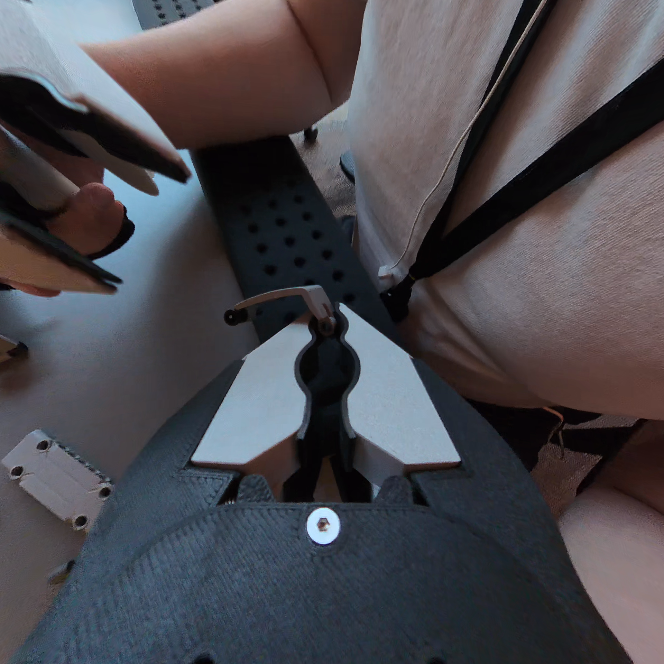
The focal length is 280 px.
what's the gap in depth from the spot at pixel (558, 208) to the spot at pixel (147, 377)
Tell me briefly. It's 72 millimeters deeper.
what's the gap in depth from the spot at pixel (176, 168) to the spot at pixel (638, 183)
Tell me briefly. It's 25 millimeters deeper.
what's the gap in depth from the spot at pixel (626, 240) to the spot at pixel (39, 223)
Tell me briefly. It's 27 millimeters deeper.
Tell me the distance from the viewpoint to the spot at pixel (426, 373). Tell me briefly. Close to 89 millimeters.
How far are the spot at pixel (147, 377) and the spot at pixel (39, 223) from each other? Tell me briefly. I'd say 104 millimeters.
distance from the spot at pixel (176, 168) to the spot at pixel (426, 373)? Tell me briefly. 93 millimeters or so.
